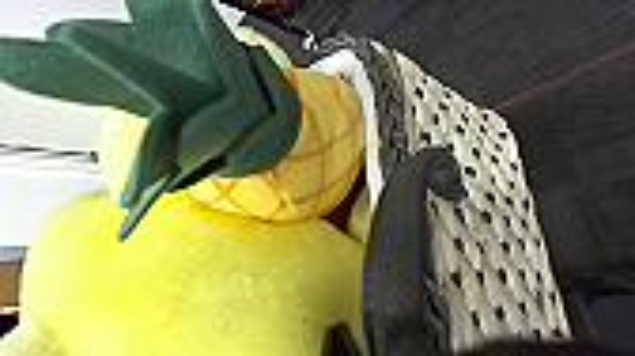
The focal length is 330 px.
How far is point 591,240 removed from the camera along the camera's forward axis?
69.0cm

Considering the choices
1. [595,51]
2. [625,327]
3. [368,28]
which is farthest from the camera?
[368,28]

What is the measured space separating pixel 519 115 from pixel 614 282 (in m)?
0.43

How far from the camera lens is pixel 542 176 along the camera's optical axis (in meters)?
0.76

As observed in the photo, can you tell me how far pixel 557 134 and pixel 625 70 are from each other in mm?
162

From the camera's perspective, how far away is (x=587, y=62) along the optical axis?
0.70 metres

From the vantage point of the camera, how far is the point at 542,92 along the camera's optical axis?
0.76 metres

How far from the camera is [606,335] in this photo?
46.4 cm

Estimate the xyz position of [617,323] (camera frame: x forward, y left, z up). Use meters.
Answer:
(0.458, -0.433, -0.200)

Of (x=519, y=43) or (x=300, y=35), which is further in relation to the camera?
(x=300, y=35)

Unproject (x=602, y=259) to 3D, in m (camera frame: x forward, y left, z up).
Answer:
(0.676, -0.608, -0.162)

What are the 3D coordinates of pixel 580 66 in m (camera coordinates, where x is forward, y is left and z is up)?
(0.713, -0.592, 0.249)

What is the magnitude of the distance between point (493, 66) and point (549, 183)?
32.7cm

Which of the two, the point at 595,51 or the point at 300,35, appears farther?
the point at 300,35

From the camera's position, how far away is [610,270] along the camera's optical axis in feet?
2.19

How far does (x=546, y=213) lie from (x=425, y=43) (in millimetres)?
580

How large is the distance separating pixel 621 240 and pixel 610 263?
0.05 metres

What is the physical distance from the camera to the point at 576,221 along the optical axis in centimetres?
71.0

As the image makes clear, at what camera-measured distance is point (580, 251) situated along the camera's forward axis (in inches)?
27.66

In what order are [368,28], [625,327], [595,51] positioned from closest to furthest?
[625,327] < [595,51] < [368,28]

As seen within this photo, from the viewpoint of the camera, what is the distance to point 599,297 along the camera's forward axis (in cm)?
48.4

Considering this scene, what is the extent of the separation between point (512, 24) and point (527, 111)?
8.96 inches

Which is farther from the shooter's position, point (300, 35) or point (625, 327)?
point (300, 35)
